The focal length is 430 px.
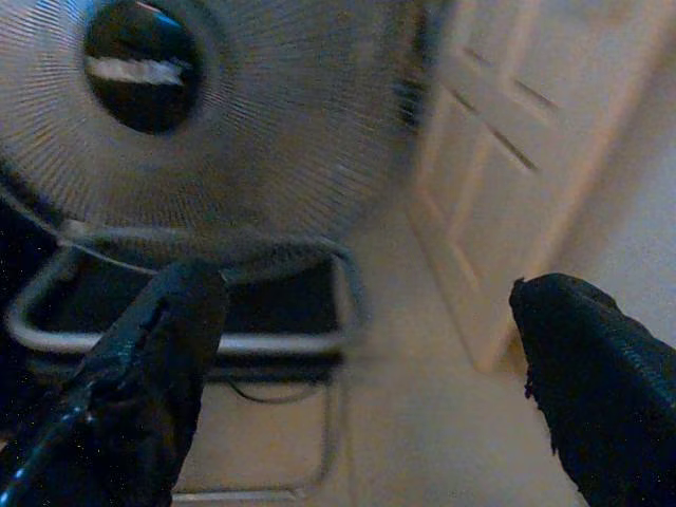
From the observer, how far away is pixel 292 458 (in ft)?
2.724

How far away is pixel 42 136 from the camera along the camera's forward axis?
1.266 ft

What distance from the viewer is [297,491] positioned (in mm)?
784

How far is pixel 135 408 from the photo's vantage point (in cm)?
6.1

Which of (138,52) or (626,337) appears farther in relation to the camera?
(138,52)

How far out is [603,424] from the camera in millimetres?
70

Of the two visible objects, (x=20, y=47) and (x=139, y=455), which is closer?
(x=139, y=455)

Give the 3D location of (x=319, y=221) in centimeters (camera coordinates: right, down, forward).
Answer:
(-1.8, -3.2, 46.3)

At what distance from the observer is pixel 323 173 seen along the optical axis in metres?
0.419

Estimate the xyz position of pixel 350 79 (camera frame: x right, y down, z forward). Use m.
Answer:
(0.012, -0.148, 0.369)

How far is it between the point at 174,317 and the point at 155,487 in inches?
1.03

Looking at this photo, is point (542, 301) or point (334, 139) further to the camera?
point (334, 139)

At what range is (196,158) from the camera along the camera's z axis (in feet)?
1.249

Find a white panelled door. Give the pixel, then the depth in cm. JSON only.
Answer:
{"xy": [508, 158], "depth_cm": 90.6}

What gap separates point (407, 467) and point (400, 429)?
0.244 feet

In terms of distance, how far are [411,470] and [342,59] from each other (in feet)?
2.497

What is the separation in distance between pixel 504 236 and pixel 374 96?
64.6 centimetres

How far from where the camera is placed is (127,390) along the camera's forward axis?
60mm
